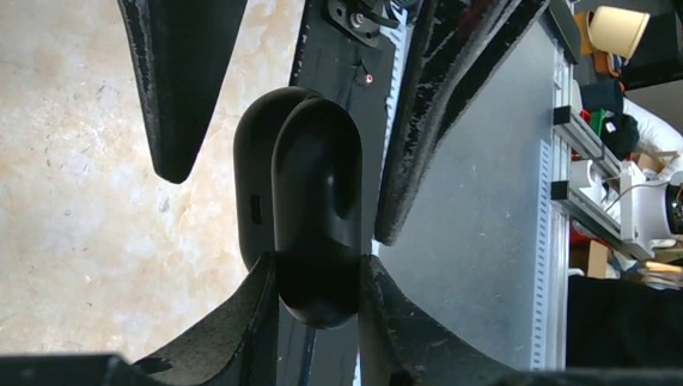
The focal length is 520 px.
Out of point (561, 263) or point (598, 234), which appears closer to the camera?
point (561, 263)

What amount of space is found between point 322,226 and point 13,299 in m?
0.21

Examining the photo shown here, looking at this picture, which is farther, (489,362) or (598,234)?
(598,234)

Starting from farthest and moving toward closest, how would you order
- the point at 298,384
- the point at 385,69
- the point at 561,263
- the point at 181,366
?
the point at 561,263 > the point at 385,69 > the point at 298,384 > the point at 181,366

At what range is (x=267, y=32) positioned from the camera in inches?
15.87

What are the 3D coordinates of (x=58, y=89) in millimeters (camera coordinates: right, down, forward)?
(-158, -58, 282)

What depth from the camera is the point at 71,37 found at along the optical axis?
0.951ft

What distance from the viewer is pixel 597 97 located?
3.30m

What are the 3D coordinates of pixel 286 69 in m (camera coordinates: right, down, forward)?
(-0.044, -0.099, 0.415)

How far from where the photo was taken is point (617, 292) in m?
0.98

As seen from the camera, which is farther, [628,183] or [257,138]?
[628,183]

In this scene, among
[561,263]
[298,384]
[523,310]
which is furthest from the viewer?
[561,263]

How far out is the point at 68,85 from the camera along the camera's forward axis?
0.939 ft

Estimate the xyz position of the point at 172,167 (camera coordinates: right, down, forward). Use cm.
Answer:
(-4.3, -0.6, 13.0)

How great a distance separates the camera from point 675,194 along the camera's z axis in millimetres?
947

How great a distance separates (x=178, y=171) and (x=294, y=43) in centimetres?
31.5

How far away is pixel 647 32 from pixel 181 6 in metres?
4.68

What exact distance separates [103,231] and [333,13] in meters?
0.27

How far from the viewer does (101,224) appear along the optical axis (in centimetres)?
29.2

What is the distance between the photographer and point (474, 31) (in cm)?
9.3

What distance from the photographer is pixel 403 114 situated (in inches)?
4.08

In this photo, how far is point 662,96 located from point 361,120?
4704 millimetres

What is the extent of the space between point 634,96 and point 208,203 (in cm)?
488.7
